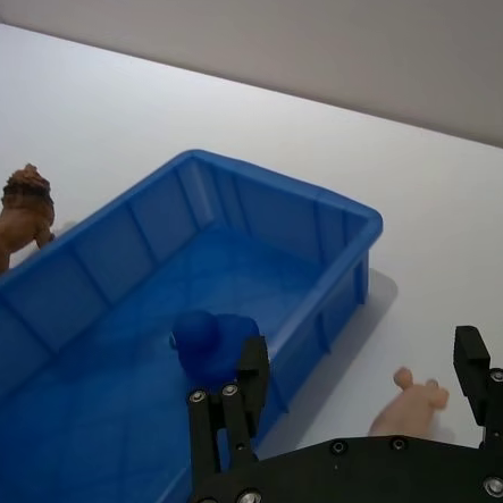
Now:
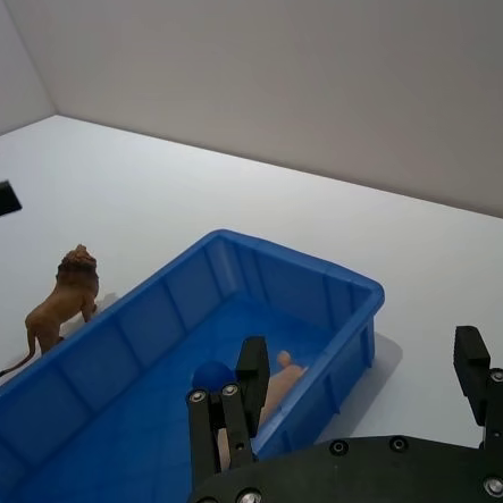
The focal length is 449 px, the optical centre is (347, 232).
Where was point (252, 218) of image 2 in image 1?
[230, 142]
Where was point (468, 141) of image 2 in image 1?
[473, 59]
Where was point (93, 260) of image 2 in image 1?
[45, 182]
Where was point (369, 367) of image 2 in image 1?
[362, 304]
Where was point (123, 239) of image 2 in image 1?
[83, 162]
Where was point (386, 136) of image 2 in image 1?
[381, 53]
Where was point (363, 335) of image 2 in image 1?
[357, 270]
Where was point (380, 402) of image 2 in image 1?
[375, 341]
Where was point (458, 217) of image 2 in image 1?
[456, 146]
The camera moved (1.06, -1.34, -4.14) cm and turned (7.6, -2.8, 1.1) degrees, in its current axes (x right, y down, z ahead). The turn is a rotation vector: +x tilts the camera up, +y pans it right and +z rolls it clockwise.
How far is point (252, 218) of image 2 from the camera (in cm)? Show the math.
In image 1: (230, 142)
Lens distortion: small
Corrected for the turn = (230, 142) rotated by (-7.6, 2.8, -1.1) degrees = (254, 205)
Parallax in y = 205 - 218 = -13 px
Pixels from centre = 205 - 232 = -27 px
Depth = (focal length * move down - pixels from centre * move ahead) / parallax = (449 * (-1.34) - (-27) * (-4.14)) / (-13) = (-601.66 - 111.78) / (-13) = -713.44 / (-13) = 54.9 cm
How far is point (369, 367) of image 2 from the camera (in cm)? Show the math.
In image 1: (362, 304)
Lens distortion: small
Corrected for the turn = (362, 304) rotated by (-7.6, 2.8, -1.1) degrees = (387, 367)
Parallax in x = 387 - 369 = 18 px
Pixels from centre = 387 - 347 = 40 px
Depth = (focal length * move right - pixels from centre * move ahead) / parallax = (449 * 1.06 - 40 * (-4.14)) / 18 = (475.94 - (-165.6)) / 18 = 641.54 / 18 = 35.6 cm
